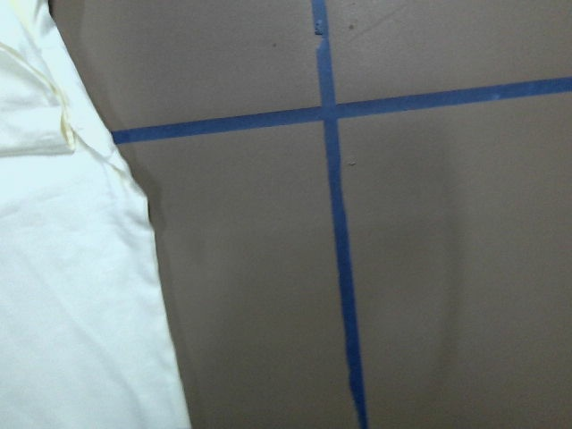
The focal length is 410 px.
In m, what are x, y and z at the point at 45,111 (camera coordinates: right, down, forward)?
(-0.177, -0.075, 0.302)

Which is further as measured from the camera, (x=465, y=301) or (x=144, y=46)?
(x=144, y=46)

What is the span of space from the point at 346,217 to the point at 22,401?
0.274m

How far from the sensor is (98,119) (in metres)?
0.293

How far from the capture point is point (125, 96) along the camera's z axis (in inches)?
11.83

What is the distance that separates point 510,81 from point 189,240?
24.6 cm

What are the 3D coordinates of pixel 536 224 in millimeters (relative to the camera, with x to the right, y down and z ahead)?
(167, 8, 276)

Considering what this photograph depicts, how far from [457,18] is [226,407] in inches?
12.30

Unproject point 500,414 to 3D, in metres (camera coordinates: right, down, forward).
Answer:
(0.143, 0.135, 0.276)

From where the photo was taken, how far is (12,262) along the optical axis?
0.305m

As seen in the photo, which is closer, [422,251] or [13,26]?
[422,251]

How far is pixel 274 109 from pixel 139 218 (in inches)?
4.82

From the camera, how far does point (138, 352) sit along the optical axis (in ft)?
0.970

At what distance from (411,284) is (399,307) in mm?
18

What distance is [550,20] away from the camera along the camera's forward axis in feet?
0.901

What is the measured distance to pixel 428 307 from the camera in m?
0.281

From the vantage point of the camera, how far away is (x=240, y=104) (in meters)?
0.293

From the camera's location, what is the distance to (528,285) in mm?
276

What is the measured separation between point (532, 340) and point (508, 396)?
0.040m

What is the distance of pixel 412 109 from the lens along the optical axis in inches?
11.11
